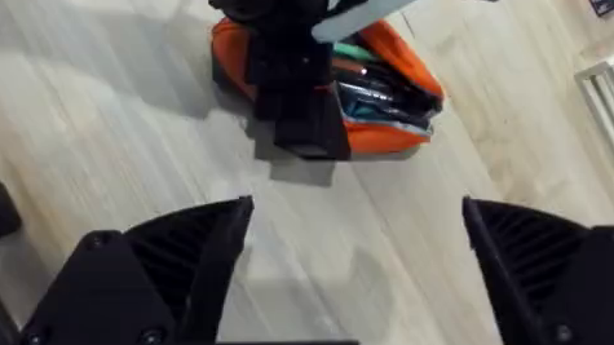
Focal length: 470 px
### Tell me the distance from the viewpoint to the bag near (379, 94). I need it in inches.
16.9 in

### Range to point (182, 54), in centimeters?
45.9 cm

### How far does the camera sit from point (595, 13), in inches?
21.9 in

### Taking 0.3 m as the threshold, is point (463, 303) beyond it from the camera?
yes

